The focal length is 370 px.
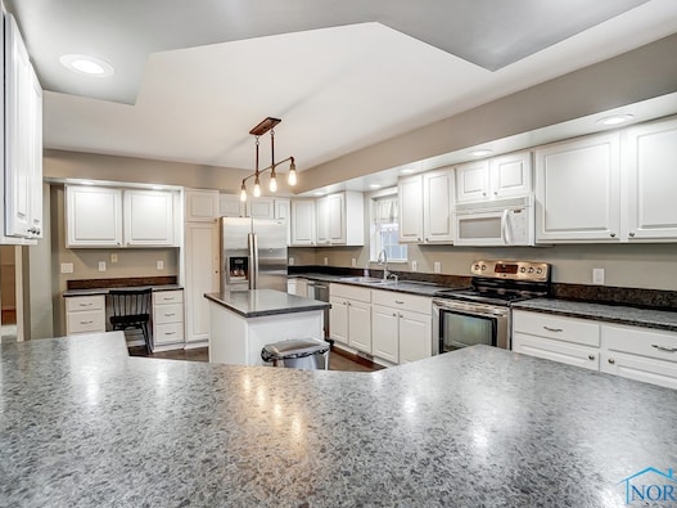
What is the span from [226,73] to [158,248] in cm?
359

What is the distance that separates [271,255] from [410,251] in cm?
194

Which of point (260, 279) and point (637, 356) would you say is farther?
point (260, 279)

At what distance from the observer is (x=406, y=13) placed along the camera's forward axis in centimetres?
123

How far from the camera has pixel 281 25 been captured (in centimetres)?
137

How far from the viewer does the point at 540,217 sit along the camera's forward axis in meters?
2.87

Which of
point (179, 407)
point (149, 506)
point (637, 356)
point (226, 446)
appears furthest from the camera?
point (637, 356)

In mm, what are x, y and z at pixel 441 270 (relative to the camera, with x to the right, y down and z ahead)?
(1168, 188, 4161)

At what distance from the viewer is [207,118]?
11.0ft

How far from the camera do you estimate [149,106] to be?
120 inches

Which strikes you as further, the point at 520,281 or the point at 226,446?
the point at 520,281

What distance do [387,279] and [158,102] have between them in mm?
3169

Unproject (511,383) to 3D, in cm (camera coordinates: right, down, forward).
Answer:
(52, 39, 109)

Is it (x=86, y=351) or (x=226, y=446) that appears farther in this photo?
(x=86, y=351)

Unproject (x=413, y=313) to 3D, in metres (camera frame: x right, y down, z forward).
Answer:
(0.74, 0.58, 3.63)

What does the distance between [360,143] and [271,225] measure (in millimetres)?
1839

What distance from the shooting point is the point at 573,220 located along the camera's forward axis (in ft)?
8.75

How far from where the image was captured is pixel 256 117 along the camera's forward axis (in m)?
3.30

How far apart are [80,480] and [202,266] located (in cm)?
471

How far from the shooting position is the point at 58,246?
476 cm

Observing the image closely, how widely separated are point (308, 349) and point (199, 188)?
11.4ft

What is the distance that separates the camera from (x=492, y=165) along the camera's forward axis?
322cm

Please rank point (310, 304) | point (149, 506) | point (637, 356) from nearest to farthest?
point (149, 506) → point (637, 356) → point (310, 304)
